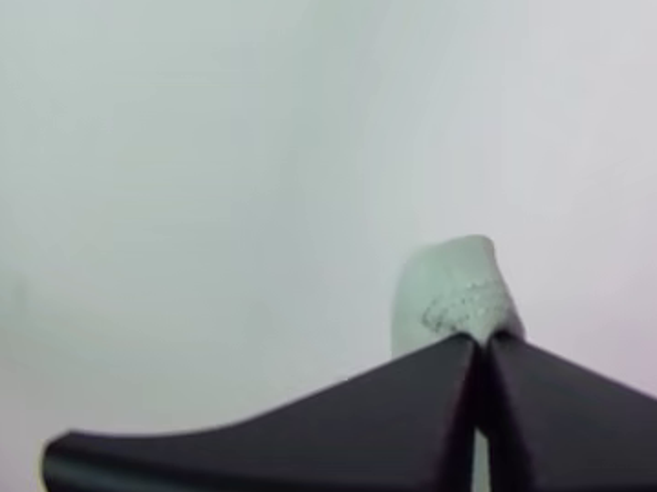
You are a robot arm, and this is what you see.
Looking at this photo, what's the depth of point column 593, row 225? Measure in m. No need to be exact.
about 0.43 metres
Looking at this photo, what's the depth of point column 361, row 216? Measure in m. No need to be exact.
about 0.48 metres
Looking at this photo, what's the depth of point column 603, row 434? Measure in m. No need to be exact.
about 0.05 metres
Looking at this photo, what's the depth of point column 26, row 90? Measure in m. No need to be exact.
about 0.55 metres
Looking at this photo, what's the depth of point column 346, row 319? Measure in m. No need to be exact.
about 0.53 metres
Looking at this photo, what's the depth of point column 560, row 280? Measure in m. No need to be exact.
about 0.45 metres
